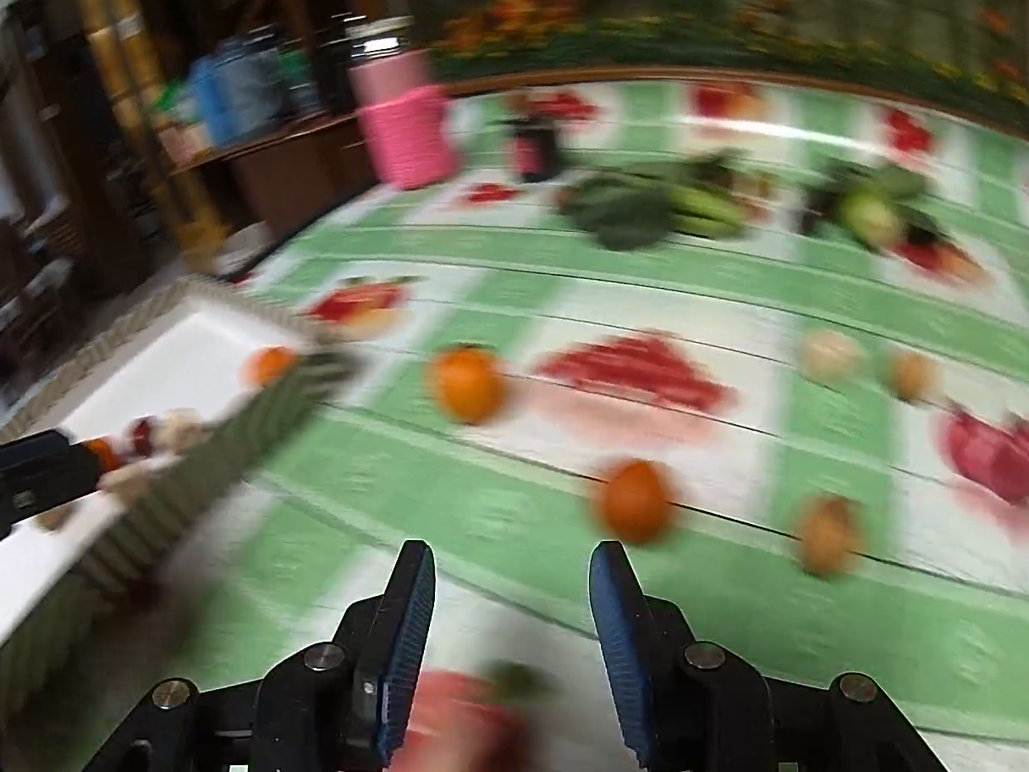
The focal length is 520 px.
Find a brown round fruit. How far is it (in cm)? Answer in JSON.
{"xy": [633, 502], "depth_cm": 16.8}
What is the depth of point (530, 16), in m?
1.005
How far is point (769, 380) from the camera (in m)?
0.223
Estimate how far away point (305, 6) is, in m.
1.110
